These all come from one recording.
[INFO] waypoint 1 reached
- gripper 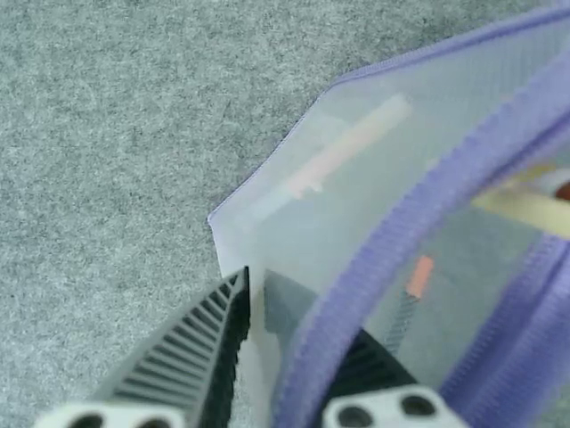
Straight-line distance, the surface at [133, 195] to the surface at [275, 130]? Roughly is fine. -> I'd say 11 cm.
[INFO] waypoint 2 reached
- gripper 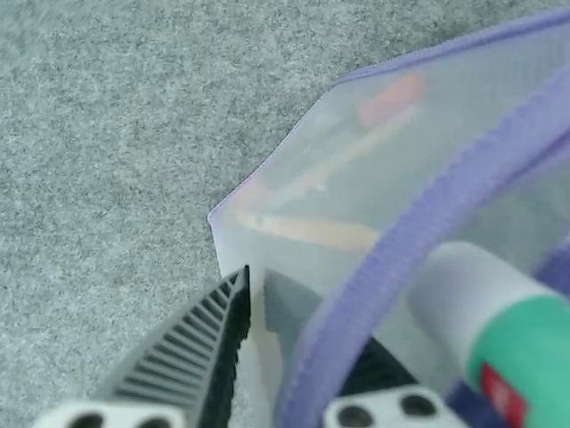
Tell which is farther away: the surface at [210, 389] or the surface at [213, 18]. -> The surface at [213, 18] is the farther one.
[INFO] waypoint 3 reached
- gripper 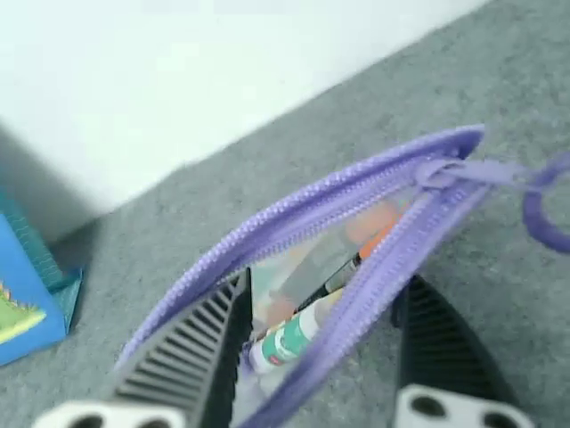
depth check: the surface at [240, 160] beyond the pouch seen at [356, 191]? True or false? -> True.
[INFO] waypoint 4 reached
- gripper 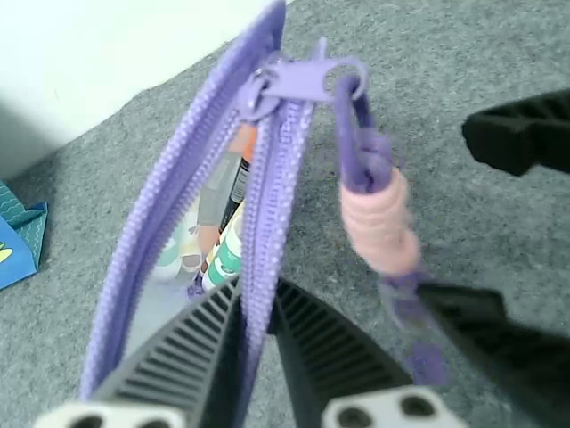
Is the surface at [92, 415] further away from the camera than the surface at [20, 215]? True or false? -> False.
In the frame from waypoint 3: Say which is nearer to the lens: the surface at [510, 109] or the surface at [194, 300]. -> The surface at [194, 300], it seems.
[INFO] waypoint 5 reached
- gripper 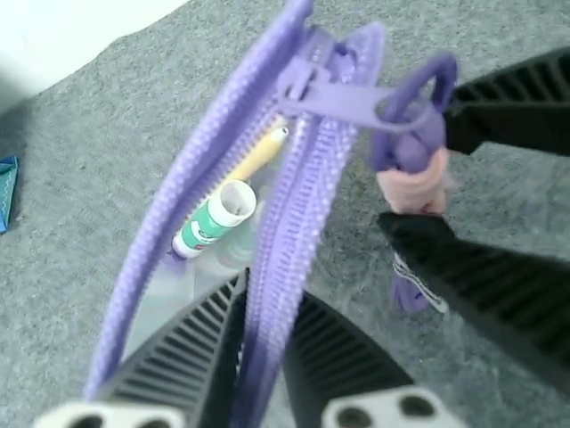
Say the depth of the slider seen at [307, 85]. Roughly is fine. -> It's roughly 7 cm from the lens.
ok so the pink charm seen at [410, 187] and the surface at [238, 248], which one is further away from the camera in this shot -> The surface at [238, 248] is farther.
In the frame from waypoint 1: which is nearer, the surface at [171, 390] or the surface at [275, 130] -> Closer: the surface at [171, 390]
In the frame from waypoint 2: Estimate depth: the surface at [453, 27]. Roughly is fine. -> About 26 cm from the camera.
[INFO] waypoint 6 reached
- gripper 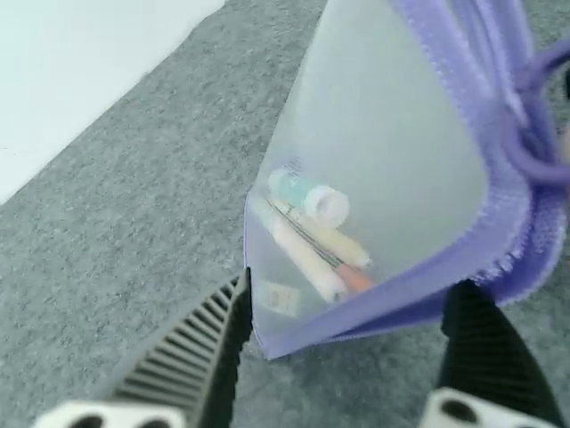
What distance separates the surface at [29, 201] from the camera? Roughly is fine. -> Close to 42 cm.
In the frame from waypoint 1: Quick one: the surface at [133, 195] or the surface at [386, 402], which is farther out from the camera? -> That would be the surface at [133, 195].
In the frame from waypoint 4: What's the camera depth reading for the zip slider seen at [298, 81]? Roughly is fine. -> I'd say 8 cm.
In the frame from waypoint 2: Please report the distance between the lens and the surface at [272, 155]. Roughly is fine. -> About 27 cm from the camera.
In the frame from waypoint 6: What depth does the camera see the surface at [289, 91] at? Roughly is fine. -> 39 cm.
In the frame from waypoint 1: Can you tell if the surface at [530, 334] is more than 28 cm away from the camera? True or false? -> False.
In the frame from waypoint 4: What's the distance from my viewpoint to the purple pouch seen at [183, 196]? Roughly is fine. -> Looks like 9 cm.
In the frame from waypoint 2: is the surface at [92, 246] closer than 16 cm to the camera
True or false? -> False.
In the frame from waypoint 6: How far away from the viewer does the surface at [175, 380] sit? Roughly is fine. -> About 8 cm.
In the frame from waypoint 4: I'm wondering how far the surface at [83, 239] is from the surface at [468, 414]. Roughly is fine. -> Estimated: 34 cm.
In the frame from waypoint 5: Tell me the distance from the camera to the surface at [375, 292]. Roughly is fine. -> 23 cm or so.
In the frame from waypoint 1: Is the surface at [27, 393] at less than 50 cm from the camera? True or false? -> True.
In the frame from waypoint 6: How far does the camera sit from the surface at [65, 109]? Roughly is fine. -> Close to 45 cm.
